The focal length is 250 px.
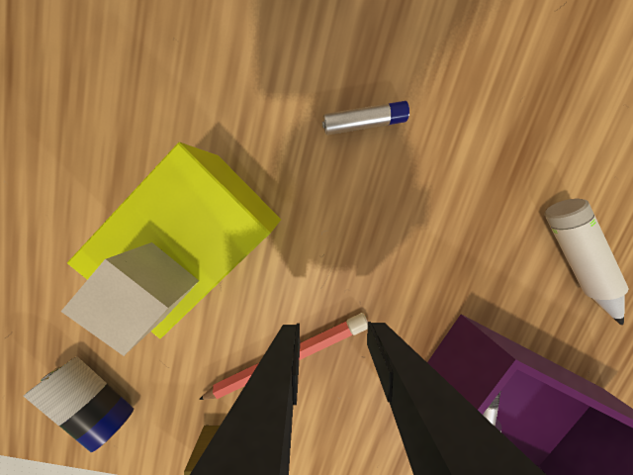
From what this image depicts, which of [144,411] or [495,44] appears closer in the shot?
[495,44]

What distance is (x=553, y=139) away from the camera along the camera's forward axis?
5.72 inches

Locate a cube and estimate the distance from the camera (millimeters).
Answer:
(130, 296), 82 millimeters

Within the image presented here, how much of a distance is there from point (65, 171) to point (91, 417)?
0.14 meters

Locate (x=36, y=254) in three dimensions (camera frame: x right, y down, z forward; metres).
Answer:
(-0.165, 0.010, 0.148)

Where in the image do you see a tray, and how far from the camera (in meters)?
(537, 406), 0.178 meters

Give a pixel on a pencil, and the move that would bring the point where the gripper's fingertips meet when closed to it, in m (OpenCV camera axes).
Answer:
(306, 349), offset (-0.014, 0.026, 0.042)

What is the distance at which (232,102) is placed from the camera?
0.445 ft

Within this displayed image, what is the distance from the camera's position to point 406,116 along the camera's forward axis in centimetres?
13.1

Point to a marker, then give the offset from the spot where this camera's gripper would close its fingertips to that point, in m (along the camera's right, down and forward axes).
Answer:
[588,254], offset (0.145, -0.034, 0.027)

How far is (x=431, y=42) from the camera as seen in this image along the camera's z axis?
133 millimetres

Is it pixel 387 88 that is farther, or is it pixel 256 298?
pixel 256 298

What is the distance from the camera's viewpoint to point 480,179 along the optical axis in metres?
0.15

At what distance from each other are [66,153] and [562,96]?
0.28 metres

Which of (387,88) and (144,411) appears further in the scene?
(144,411)

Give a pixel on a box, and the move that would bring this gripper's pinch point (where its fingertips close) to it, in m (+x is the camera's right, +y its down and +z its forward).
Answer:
(185,223), offset (-0.061, -0.049, -0.012)

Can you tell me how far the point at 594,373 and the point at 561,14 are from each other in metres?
0.23

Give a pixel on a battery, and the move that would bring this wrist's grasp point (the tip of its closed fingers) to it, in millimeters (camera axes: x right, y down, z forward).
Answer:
(366, 118), offset (18, -105, 15)

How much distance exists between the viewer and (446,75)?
137 mm

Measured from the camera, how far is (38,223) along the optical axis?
145 mm

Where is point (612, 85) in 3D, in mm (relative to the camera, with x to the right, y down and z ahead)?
(165, -85, 141)

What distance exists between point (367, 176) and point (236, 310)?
114 mm

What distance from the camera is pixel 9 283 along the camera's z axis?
0.15 m
